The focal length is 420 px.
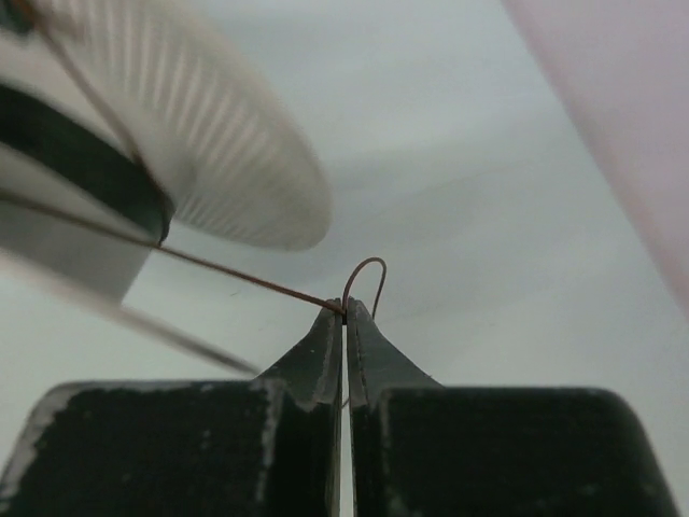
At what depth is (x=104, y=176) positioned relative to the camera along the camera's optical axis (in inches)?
5.51

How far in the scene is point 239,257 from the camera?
394 millimetres

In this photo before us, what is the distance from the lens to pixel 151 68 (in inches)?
4.73

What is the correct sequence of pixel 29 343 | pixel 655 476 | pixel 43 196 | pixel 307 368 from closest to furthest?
1. pixel 655 476
2. pixel 307 368
3. pixel 43 196
4. pixel 29 343

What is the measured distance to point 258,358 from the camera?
36.9 cm

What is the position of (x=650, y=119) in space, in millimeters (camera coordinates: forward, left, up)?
(457, -331, 157)

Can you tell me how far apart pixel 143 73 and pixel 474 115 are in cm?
45.8

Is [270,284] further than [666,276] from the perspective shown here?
No

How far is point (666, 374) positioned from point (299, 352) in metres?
0.51

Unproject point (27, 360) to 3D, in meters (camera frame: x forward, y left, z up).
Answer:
(0.333, 0.258, -0.079)

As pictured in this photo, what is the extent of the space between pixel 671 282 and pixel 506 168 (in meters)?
0.23

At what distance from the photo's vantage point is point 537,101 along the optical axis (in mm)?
539

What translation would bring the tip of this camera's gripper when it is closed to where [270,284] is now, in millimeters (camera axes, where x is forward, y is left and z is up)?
(239, 71, -5)

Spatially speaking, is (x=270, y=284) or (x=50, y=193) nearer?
(x=50, y=193)

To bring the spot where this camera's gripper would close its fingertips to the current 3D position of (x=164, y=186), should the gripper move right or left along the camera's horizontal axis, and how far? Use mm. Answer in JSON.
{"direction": "left", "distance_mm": 69}

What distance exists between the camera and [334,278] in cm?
40.7

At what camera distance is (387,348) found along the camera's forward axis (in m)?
0.10

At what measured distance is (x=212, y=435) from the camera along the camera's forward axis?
0.03 m

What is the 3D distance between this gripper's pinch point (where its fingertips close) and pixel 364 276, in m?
0.27

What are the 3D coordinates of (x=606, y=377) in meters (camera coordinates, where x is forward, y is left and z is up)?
(0.433, -0.267, -0.121)

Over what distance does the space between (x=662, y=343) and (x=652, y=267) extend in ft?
0.29

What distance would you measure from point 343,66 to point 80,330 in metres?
0.39

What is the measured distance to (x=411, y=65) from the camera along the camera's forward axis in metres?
0.51

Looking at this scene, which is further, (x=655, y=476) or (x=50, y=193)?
(x=50, y=193)

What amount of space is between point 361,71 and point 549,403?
518 mm

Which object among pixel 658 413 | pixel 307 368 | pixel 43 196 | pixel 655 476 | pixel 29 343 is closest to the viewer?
pixel 655 476

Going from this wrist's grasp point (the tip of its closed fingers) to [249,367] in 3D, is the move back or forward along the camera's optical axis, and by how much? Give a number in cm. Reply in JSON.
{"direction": "forward", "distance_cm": 21.6}
